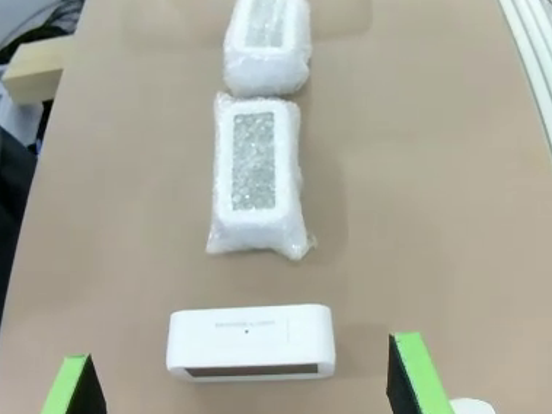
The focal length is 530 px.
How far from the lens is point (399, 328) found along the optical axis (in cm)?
47.1

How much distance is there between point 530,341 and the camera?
45.1 cm

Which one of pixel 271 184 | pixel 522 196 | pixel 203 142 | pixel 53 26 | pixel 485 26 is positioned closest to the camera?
pixel 271 184

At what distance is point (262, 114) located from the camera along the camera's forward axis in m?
0.525

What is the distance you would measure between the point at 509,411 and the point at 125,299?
0.381m

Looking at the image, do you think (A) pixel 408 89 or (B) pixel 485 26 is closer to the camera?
(A) pixel 408 89

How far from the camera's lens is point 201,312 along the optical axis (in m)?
0.418

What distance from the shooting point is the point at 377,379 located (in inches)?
17.72

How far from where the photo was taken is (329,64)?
622 millimetres

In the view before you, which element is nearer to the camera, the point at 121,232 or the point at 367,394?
the point at 367,394

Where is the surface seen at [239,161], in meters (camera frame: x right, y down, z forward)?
(-0.034, -0.044, 0.502)

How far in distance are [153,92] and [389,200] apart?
311 mm

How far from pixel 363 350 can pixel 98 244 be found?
0.954 ft

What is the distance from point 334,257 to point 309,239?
1.23 inches

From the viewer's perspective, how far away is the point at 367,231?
51.9 centimetres

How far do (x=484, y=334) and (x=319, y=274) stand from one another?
6.60 inches

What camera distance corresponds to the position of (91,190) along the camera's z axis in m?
0.567

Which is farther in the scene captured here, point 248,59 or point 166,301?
point 248,59

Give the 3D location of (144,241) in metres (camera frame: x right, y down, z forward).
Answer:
(-0.134, 0.035, 0.532)

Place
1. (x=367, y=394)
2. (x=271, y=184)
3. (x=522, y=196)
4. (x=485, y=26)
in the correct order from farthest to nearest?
(x=485, y=26) > (x=522, y=196) > (x=271, y=184) > (x=367, y=394)

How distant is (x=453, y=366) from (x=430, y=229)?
0.138 metres

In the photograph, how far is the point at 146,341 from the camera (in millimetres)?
483

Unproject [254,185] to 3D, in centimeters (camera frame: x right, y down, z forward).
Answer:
(-2.0, -2.0, 48.9)
